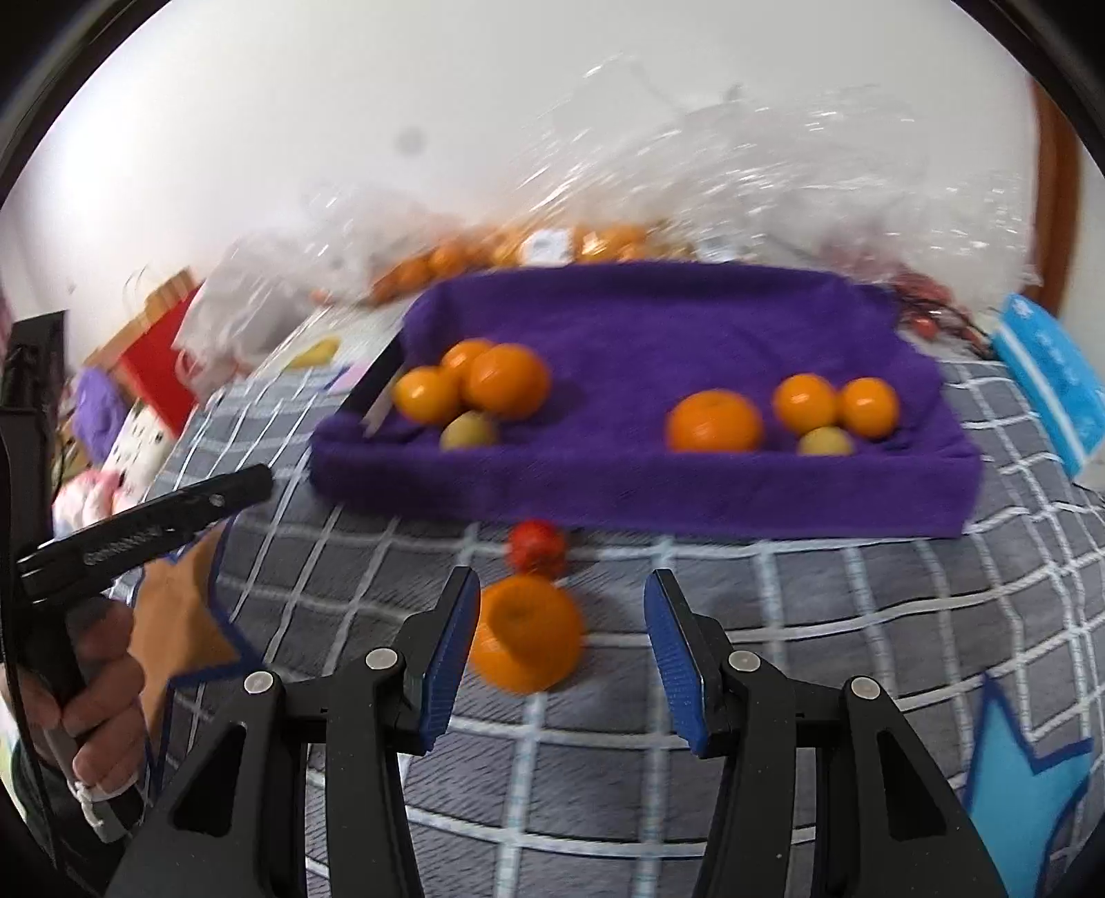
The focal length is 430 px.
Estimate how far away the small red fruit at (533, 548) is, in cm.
16.6
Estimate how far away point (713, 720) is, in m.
0.063
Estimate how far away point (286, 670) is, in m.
0.143
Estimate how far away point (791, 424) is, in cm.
18.4
